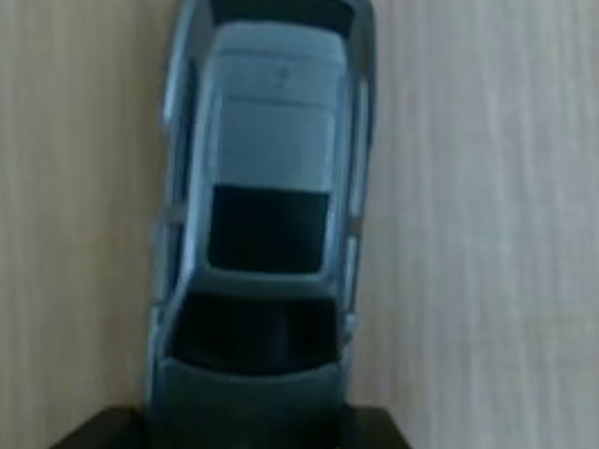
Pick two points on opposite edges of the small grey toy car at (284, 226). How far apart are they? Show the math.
True span ~ 2.4 cm
Opposite edges: (159, 219), (356, 231)
Span in pixels = sqrt((356 - 159)**2 + (231 - 219)**2) = 197 px
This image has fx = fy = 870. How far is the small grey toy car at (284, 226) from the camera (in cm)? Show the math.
Depth = focal length * true span / span in pixels = 870 * 2.4 / 197 = 10.6 cm
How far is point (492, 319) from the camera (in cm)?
13.5
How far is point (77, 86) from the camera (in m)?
0.119
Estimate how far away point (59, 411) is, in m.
0.122
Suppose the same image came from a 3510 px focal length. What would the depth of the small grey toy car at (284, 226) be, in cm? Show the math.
Depth = focal length * true span / span in pixels = 3510 * 2.4 / 197 = 42.8 cm
